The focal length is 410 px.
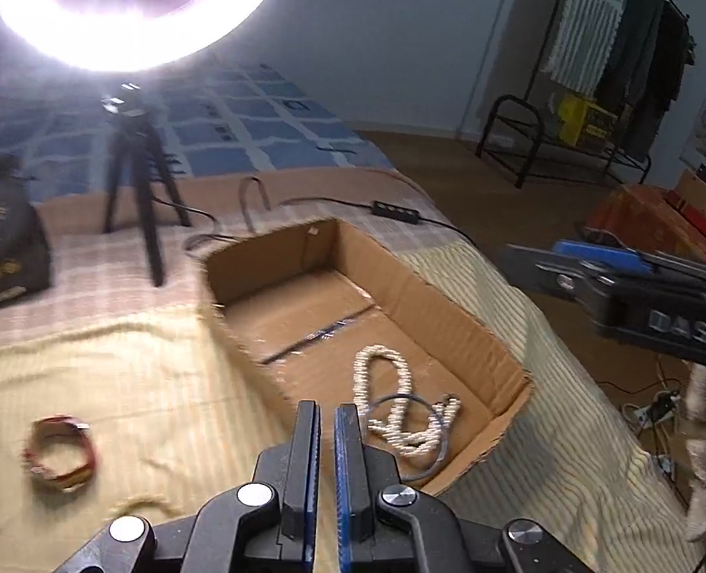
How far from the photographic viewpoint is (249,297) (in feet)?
1.27

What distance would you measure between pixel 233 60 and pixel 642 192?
5.847 ft

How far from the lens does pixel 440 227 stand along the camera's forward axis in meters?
0.59

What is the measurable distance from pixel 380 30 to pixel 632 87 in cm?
141.0

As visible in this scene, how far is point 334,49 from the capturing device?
1.59 m

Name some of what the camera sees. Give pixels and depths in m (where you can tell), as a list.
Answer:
- red-and-gold bracelet (62, 463)
- bed (191, 370): 0.317 m
- beaded bracelet (145, 499)

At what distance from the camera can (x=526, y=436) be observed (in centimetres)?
34.1

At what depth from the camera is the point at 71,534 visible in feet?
0.62

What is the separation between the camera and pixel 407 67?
1.78 m

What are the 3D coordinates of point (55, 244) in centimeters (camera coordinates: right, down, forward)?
(-35.4, -5.7, 39.5)

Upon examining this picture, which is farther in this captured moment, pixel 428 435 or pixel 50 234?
pixel 50 234

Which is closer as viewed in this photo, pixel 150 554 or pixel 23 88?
pixel 150 554

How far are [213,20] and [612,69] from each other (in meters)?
2.33

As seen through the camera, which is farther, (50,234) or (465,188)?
(465,188)

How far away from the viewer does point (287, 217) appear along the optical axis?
0.52 meters

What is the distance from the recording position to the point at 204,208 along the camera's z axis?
509mm

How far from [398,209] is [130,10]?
0.44 metres

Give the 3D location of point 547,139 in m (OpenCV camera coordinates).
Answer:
(0.982, -0.746, 1.796)
